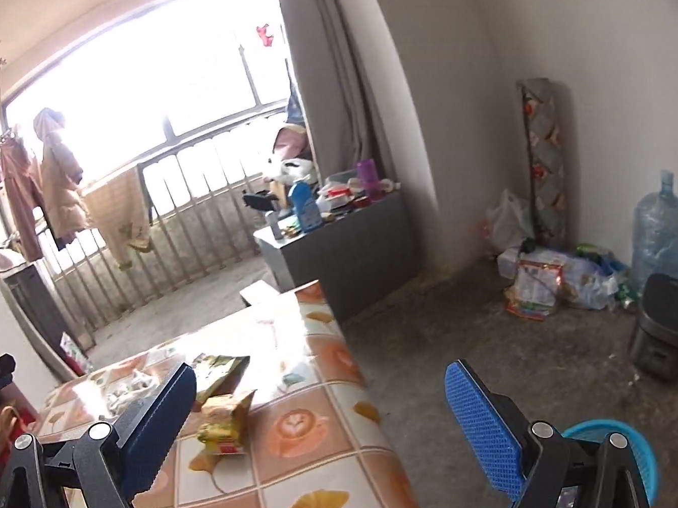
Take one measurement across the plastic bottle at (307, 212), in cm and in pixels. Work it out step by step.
Physical size ≈ 17.7 cm
Endpoints: (295, 182), (314, 229)
Size in the image = √((314 - 295)² + (229 - 182)²) = 51 px
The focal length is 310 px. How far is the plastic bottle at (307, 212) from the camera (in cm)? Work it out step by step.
Distance from the camera = focal length × physical size / size in the image = 310 × 17.7 / 51 = 107.6 cm
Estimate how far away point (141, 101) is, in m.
1.804
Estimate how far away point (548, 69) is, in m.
0.787
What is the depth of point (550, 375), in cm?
66.6
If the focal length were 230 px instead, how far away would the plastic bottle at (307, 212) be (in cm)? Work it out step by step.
Distance from the camera = focal length × physical size / size in the image = 230 × 17.7 / 51 = 79.8 cm
